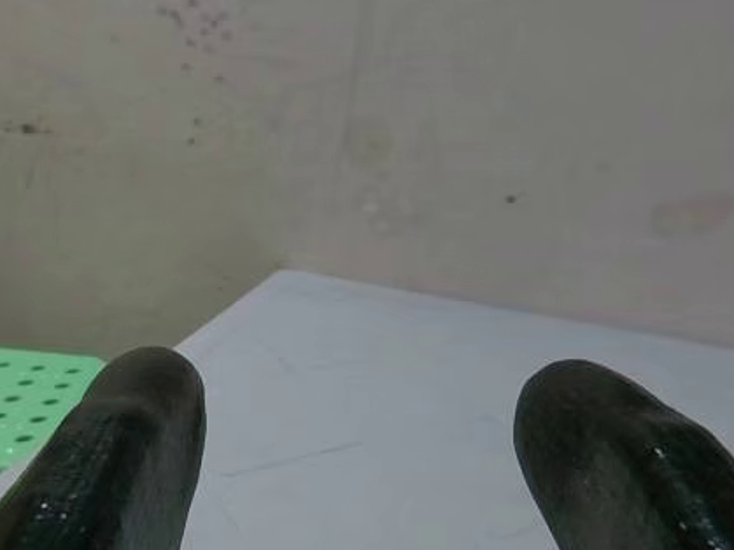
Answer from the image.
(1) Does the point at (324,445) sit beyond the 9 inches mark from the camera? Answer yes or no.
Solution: yes
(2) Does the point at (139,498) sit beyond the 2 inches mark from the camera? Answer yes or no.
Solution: yes
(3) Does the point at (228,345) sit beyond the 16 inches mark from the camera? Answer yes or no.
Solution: yes
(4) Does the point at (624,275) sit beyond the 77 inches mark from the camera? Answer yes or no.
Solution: no
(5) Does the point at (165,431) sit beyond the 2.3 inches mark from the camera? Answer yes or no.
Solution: yes
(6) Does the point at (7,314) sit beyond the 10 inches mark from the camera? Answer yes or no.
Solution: yes
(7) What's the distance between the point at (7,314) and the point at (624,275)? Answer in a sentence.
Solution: The straight-line distance between the point at (7,314) and the point at (624,275) is 31.1 inches.
